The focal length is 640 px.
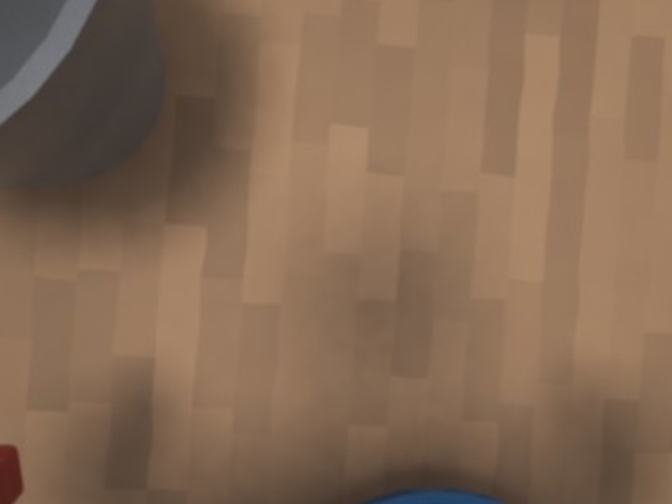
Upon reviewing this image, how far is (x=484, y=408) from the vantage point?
180mm

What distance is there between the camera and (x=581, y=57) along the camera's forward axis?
0.598 ft

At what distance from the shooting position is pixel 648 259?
18.4 centimetres

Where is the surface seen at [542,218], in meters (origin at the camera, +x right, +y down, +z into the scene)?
(0.060, -0.010, 0.182)

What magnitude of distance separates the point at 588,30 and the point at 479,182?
0.181 ft

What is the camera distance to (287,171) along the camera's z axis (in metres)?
0.18

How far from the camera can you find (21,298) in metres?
0.17

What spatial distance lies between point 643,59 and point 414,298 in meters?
0.10

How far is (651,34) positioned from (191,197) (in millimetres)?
141

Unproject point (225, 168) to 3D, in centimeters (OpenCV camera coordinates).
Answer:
(-3.0, -2.3, 17.5)

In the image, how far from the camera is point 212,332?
175 millimetres

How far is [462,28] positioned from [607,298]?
8.8 cm

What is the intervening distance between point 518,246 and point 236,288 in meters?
0.08

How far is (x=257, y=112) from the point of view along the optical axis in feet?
0.58

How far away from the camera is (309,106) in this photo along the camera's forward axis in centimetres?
17.7

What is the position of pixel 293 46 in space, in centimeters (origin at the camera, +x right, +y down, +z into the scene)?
(-1.2, -5.6, 17.6)

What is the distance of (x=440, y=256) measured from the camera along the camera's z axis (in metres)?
0.18
